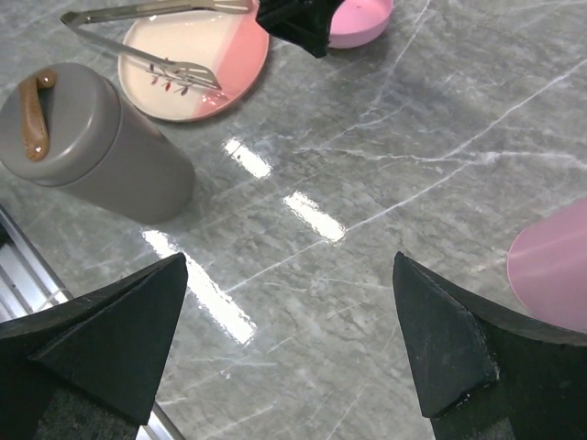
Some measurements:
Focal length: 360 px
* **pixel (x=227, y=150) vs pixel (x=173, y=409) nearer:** pixel (x=173, y=409)
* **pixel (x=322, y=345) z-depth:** 36.6 centimeters
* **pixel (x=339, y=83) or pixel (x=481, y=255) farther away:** pixel (x=339, y=83)
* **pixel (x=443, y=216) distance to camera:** 37.9 centimeters
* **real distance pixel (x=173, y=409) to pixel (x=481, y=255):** 35.5 centimeters
